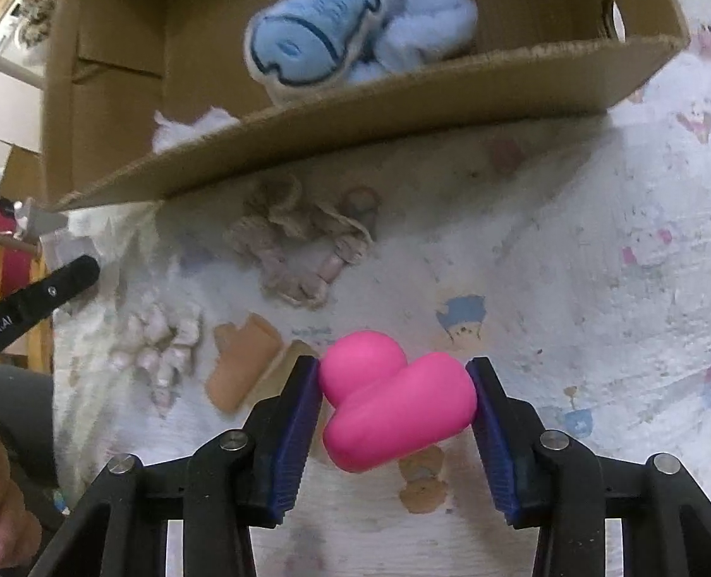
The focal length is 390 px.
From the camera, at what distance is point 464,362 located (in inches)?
5.62

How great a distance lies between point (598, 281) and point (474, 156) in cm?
7.3

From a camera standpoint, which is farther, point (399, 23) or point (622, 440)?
point (399, 23)

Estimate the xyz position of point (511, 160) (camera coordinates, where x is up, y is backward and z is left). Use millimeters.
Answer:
(52, -144, -63)

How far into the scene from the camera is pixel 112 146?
203mm

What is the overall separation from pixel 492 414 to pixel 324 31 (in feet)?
0.467

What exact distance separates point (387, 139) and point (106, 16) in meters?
0.224

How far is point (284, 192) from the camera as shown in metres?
0.181

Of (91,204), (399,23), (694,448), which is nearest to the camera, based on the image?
(694,448)

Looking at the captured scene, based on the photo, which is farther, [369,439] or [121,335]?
[121,335]

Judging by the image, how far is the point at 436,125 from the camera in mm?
145

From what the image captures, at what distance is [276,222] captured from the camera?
17.7cm

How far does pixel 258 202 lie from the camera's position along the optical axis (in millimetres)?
185

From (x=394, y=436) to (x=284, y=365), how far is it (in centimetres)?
9.7

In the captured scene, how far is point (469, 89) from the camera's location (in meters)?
0.096

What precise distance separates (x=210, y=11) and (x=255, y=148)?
16.9cm

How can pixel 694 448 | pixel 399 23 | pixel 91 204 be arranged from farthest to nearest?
1. pixel 91 204
2. pixel 399 23
3. pixel 694 448

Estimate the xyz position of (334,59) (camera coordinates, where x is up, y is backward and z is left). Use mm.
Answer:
(89, -132, 10)

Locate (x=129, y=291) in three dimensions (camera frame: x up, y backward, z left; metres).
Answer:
(-0.004, -0.238, 0.157)

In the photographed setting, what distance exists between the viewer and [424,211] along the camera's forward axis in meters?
0.160

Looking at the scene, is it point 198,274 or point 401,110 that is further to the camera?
point 198,274

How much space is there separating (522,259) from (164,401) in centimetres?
21.4

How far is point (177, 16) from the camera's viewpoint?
0.222 meters
